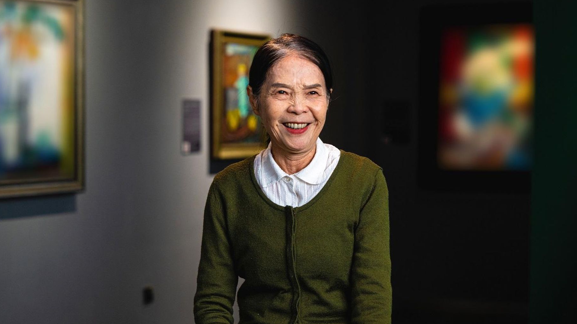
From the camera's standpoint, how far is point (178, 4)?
5492mm

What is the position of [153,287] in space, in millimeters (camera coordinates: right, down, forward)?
(-838, 781, 5447)

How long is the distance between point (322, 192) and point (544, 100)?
5.94ft

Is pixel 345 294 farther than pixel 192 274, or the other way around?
pixel 192 274

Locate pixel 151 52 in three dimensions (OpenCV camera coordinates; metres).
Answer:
(-0.83, -0.66, 5.33)

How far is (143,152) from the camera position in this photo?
5.32 m

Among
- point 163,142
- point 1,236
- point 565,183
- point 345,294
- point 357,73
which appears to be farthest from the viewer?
point 357,73

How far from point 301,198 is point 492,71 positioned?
5.22 m

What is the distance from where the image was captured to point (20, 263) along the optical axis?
4.61 meters

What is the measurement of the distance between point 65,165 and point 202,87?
3.95 feet

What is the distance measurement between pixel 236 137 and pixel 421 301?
7.30 ft

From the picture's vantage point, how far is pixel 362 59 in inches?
284

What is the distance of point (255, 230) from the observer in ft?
6.28

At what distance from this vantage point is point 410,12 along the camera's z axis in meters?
7.09

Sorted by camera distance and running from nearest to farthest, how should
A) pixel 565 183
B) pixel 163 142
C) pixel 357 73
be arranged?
1. pixel 565 183
2. pixel 163 142
3. pixel 357 73

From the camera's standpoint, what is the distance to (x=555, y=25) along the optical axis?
3377 mm

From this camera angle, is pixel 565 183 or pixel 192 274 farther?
pixel 192 274

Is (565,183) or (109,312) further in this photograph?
(109,312)

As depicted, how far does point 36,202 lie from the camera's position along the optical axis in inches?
185

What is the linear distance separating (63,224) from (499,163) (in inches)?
140

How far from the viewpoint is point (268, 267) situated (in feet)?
6.19

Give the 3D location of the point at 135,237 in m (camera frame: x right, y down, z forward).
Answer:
(-0.92, 0.46, 5.30)

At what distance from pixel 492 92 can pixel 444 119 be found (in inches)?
16.9
